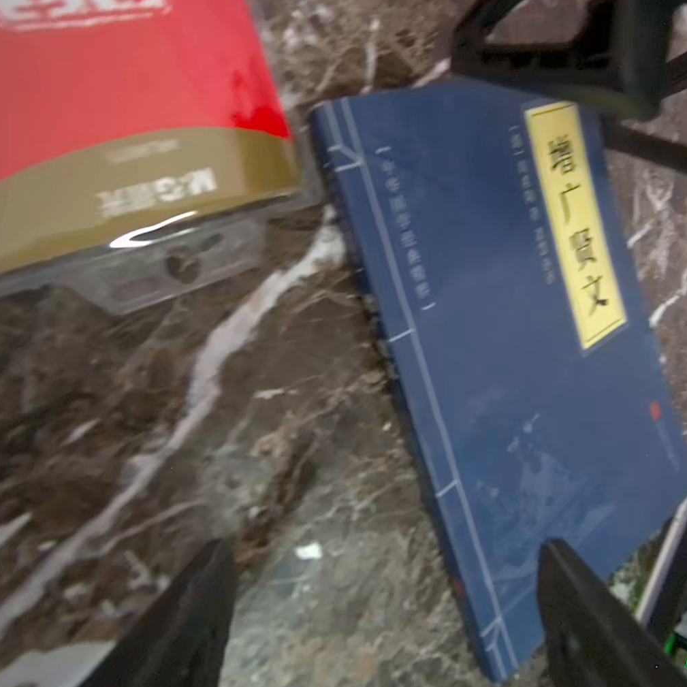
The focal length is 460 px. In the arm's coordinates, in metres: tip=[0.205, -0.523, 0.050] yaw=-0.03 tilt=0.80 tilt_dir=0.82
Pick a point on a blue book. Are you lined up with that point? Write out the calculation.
Blue book: at (474, 195)
Where the gripper would land, going straight down: (295, 513)
Offset right in the image ≈ 0.059 m
Offset up in the image ≈ 0.093 m
Image right, in the arm's axes = (cos(yaw), sin(yaw)) = (cos(-0.03), sin(-0.03)) = (1.000, -0.030)
Image up, in the arm's axes = (-sin(yaw), cos(yaw)) = (0.030, 1.000)
Move = offset right * image right + offset up * image up = 0.059 * (1.000, -0.030) + 0.093 * (0.030, 1.000) = (0.062, 0.091) m
Goal = tip + move = (0.205, -0.523) + (0.062, 0.091) = (0.267, -0.432) m
Distance to move = sqrt(0.062^2 + 0.091^2) = 0.110 m
Lined up (within 0.02 m)? 0.110 >= 0.02, so no
